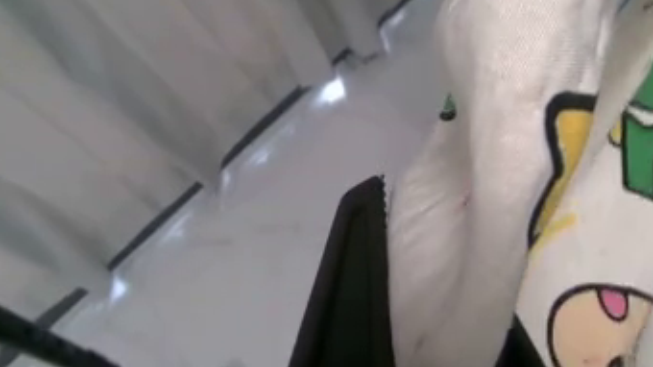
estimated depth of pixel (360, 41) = 162.7 cm.
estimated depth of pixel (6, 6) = 121.9 cm.
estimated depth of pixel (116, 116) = 144.1 cm.
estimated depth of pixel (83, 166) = 149.0 cm.
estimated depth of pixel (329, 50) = 166.1 cm.
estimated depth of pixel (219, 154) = 164.9 cm.
